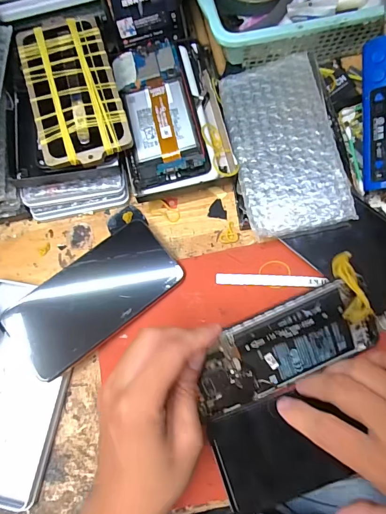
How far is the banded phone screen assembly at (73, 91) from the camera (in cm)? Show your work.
Edge pixels: (51, 18), (90, 165)
True span across the view: about 14.0 cm
Span in pixels = sqrt((90 - 51)^2 + (165 - 18)^2) = 152 px
Focal length: about 370 px
Depth = focal length * true span / span in pixels = 370 * 14.0 / 152 = 34.1 cm
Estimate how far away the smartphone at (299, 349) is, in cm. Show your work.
Edge pixels: (200, 398), (374, 320)
True span across the view: about 15.3 cm
Span in pixels = sqrt((374 - 200)^2 + (398 - 320)^2) = 191 px
Depth = focal length * true span / span in pixels = 370 * 15.3 / 191 = 29.6 cm
